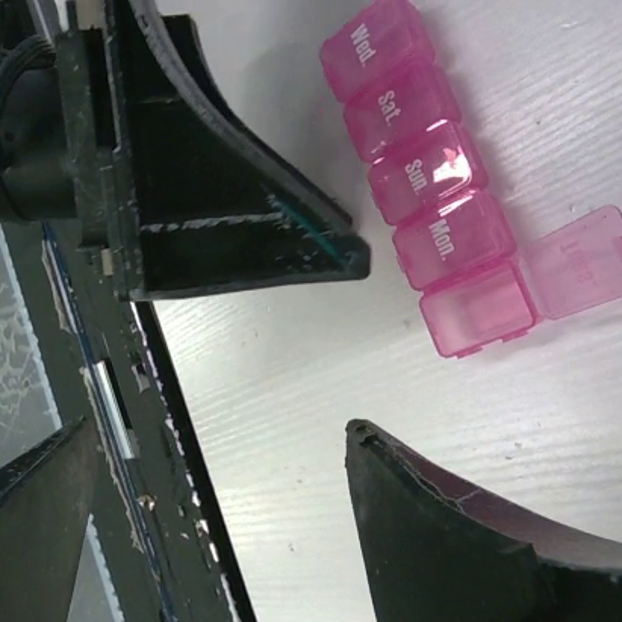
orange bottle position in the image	no orange bottle visible
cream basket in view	no
